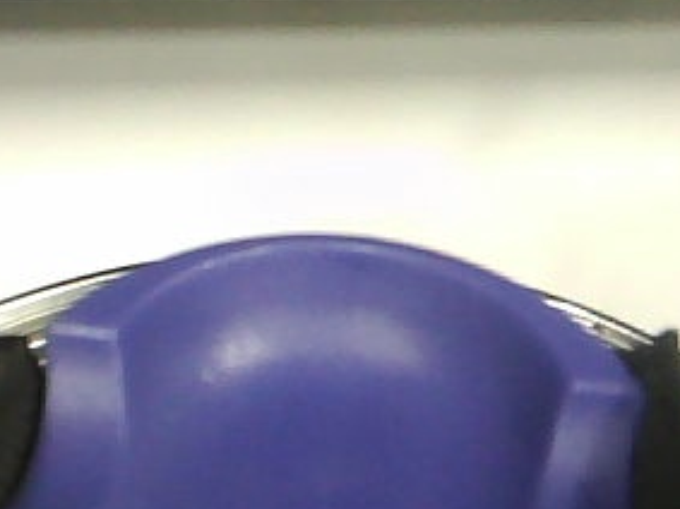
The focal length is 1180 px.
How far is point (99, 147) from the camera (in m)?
0.424
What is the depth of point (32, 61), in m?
0.411
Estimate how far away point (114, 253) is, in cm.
43.5
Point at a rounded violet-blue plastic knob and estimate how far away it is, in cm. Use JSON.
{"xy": [330, 478], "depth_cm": 11.2}
